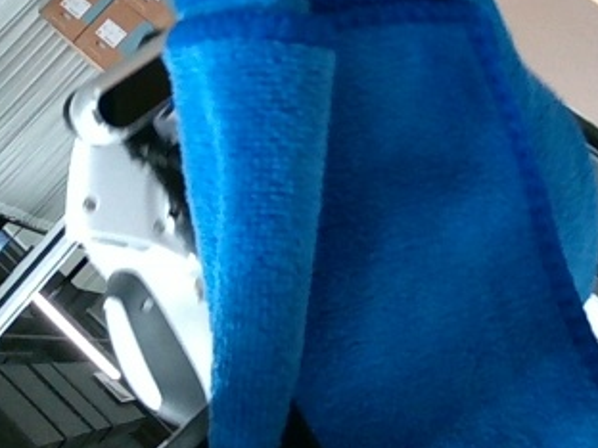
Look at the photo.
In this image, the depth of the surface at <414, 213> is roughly 16 centimetres.
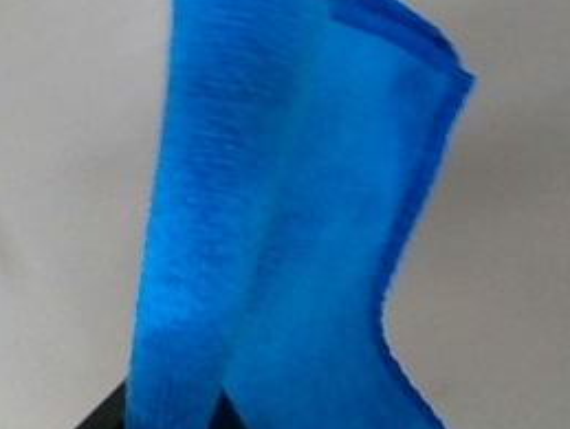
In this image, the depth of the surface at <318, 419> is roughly 16 centimetres.
